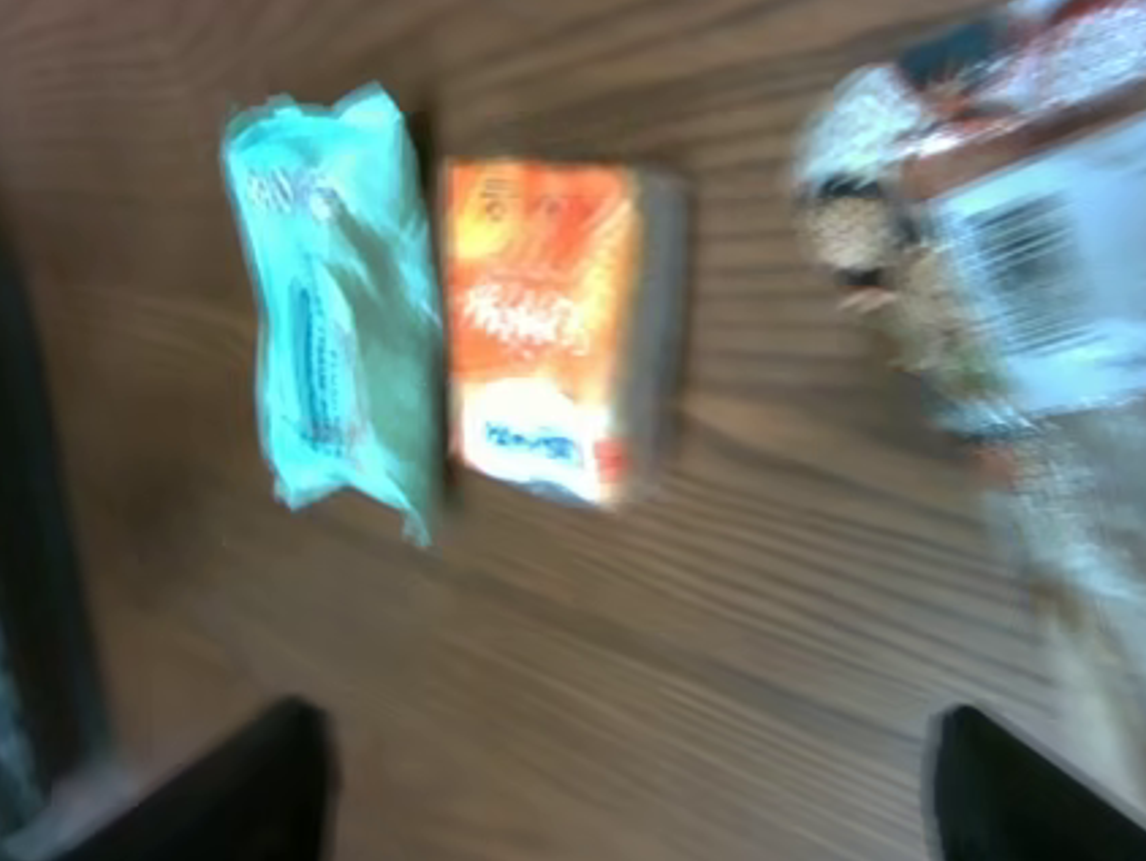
With the camera held level facing north, which way from centre lies the teal packet at (x=319, y=164), west or east?
Answer: west
If a marble started at the teal packet at (x=319, y=164) and rolled straight toward the right edge of the photo, would it cross the photo's centre line?
Answer: yes
